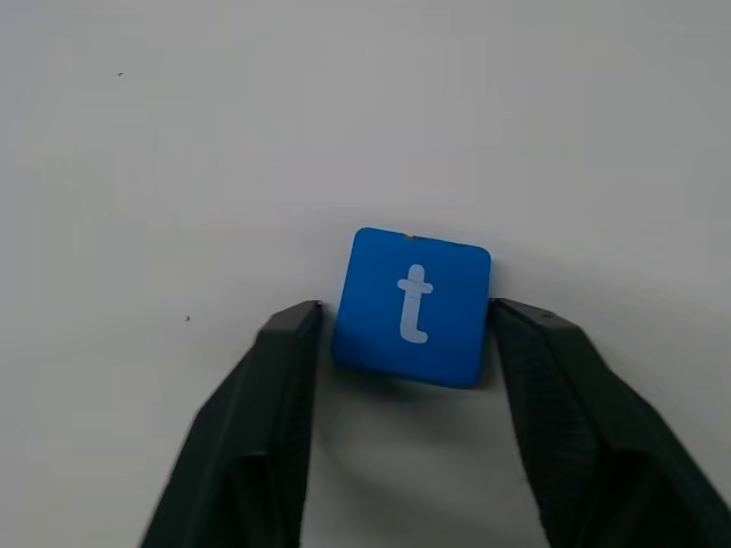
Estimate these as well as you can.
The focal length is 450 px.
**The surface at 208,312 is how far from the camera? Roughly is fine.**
110 millimeters

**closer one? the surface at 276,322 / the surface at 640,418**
the surface at 640,418

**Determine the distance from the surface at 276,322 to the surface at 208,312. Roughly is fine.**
32 millimeters

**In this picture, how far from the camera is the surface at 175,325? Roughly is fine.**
110 millimeters

